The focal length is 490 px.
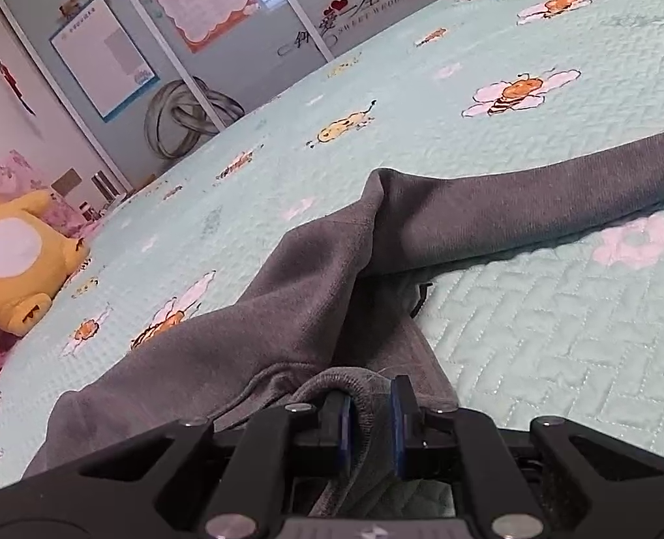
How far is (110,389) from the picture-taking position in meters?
0.416

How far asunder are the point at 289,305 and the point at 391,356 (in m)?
0.076

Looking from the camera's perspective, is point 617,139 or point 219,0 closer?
point 617,139

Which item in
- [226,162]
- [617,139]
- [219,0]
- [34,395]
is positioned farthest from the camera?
[219,0]

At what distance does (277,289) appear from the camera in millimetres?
344

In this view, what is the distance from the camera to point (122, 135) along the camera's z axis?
244.3cm

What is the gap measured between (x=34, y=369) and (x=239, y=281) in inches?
23.30

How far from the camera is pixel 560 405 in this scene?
0.203 m

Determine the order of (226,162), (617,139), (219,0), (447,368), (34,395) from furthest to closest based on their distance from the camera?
(219,0)
(226,162)
(34,395)
(617,139)
(447,368)

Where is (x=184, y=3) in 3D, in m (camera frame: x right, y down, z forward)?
(-0.763, -1.322, 2.101)

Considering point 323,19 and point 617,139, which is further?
point 323,19

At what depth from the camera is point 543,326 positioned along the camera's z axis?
9.74 inches

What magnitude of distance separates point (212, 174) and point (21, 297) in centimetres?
67.9

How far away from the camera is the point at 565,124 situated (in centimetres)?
39.2

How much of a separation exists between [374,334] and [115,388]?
0.258m

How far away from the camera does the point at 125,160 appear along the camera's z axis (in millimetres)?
2515

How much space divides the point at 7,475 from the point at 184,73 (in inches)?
86.01

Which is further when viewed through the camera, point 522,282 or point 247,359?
point 247,359

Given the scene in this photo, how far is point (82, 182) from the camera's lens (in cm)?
227.8

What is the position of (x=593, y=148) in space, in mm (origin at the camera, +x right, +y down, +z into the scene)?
(204, -96, 334)

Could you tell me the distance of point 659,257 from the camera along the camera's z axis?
22.6 centimetres

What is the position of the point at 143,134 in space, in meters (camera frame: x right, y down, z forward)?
(-1.038, -0.727, 2.442)

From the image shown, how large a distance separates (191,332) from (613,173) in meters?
0.325
